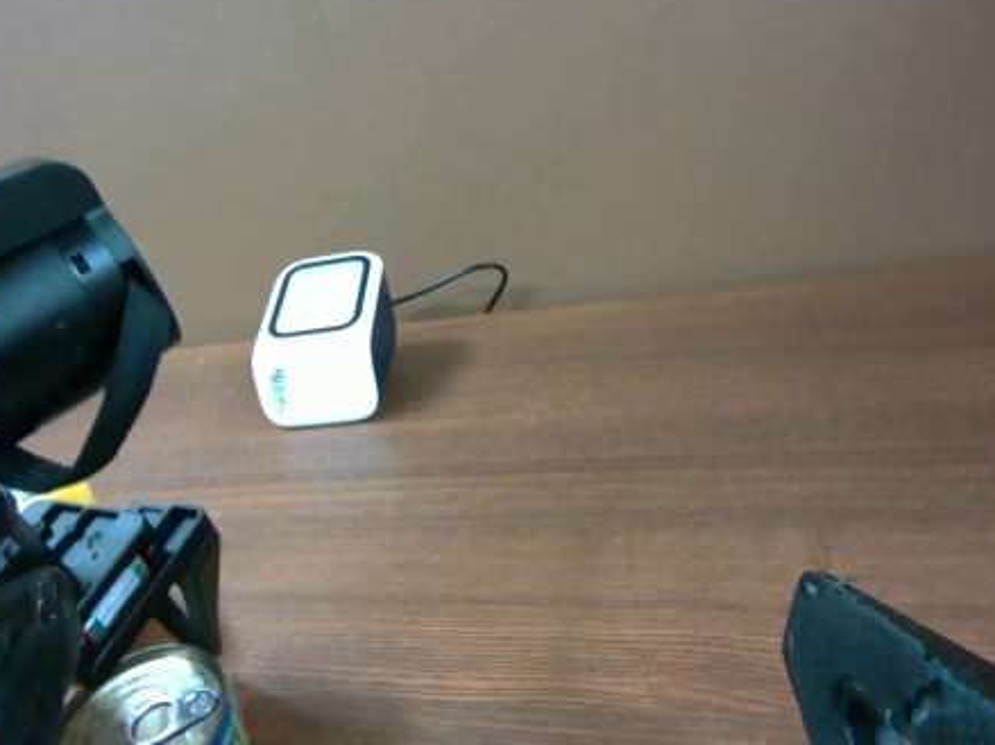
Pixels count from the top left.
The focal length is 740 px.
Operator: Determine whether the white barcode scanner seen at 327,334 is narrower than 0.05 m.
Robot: Nope
